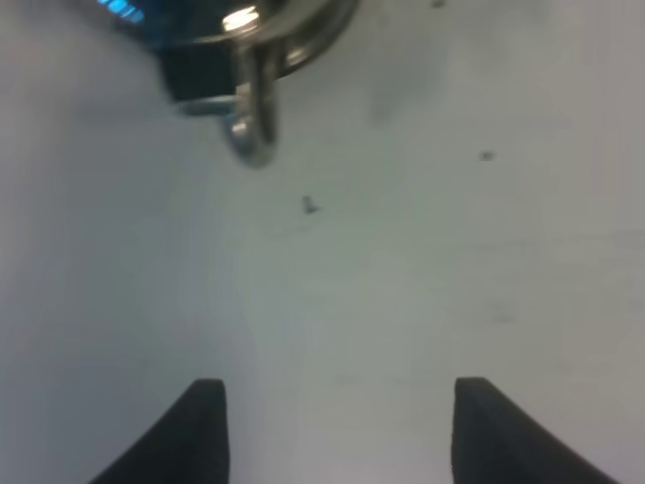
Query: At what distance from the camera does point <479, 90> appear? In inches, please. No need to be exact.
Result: 9 inches
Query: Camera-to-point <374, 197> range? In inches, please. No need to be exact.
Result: 9 inches
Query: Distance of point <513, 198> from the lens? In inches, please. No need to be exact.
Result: 9 inches
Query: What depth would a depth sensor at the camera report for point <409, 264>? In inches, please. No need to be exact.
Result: 9 inches
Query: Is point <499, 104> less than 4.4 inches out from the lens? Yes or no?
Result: no
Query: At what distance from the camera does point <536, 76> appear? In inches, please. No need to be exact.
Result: 9 inches
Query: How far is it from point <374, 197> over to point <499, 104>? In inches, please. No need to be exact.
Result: 2 inches
